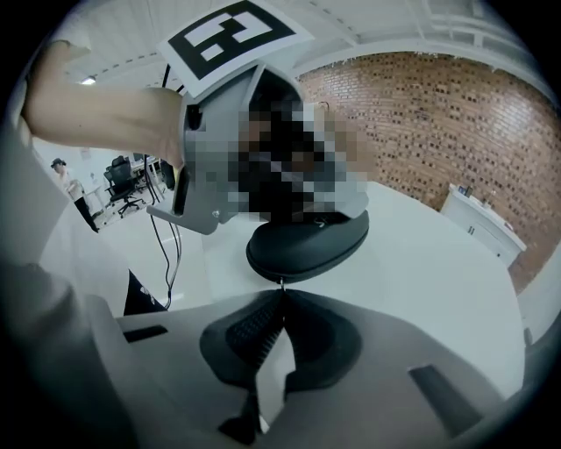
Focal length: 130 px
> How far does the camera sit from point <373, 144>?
Relative to the camera, point <373, 144> sits at a depth of 1.55m.
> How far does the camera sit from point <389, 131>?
Relative to the camera, point <389, 131> sits at a depth of 1.29m.
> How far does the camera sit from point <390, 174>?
Relative to the camera, point <390, 174> sits at a depth of 1.51m.
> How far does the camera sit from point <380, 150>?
Relative to the camera, point <380, 150> sits at a depth of 1.50m.
